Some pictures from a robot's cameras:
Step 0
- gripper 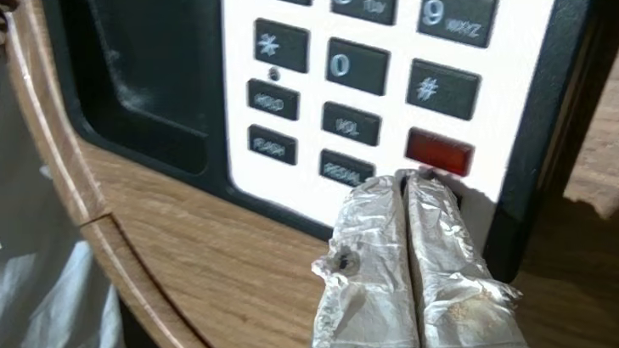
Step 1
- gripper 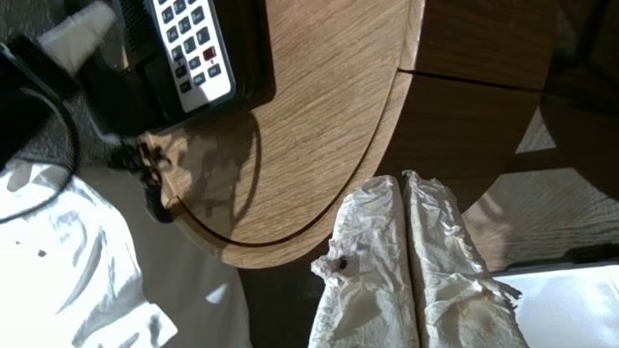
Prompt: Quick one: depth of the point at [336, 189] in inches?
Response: approx. 13.6 in

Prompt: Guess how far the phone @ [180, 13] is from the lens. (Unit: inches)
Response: approx. 16.8 in

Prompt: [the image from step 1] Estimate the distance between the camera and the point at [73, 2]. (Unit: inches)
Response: approx. 17.4 in

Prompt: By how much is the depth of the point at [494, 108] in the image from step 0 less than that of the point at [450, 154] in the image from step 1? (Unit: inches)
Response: 10.6 in

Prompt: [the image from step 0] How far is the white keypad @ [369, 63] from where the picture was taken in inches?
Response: approx. 4.5 in

